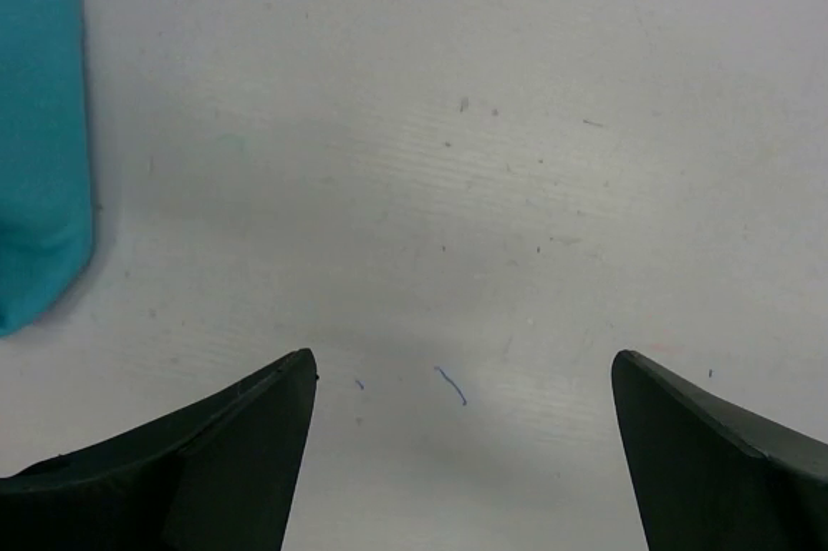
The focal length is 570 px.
Question: I need the approach-axis distance from the fingertips to the teal cloth at [45, 175].
a. 4 inches
b. 2 inches
Answer: a

Question: For the teal cloth at [45, 175], what's the left/right correction for the gripper?
a. left: 7 inches
b. right: 7 inches
Answer: a

